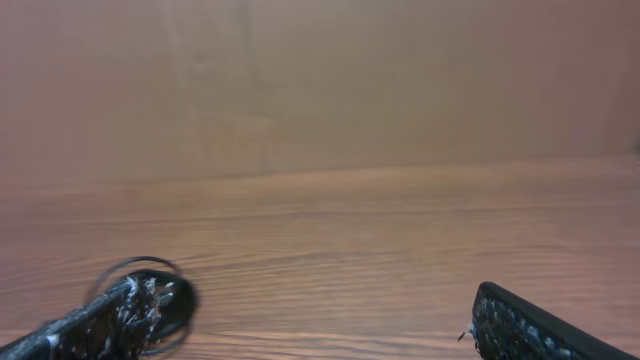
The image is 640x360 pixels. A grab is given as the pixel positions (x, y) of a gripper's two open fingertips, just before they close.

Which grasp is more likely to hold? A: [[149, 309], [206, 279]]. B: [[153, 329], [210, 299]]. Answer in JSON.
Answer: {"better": "A", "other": "slips"}

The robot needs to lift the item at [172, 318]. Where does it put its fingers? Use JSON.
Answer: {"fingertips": [[147, 316], [198, 272]]}

